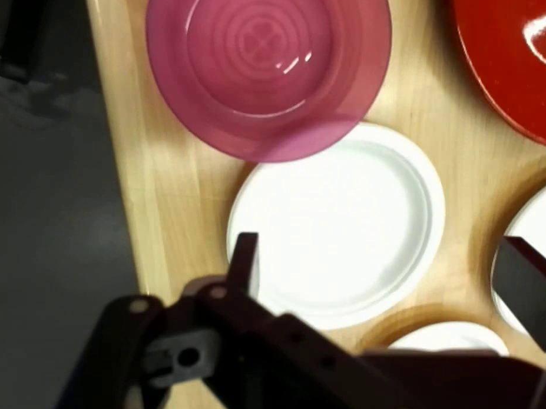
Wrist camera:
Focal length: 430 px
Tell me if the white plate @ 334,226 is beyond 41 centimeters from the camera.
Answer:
No.
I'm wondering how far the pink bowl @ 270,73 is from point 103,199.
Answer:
About 112.1 centimeters.
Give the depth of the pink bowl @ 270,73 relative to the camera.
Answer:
About 25.2 centimeters.
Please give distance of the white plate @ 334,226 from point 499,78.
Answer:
About 14.0 centimeters.
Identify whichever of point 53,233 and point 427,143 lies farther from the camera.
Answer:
Point 53,233.
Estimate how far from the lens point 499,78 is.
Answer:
About 26.0 centimeters.
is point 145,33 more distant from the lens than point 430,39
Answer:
No.
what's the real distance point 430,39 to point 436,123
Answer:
About 5.5 centimeters.
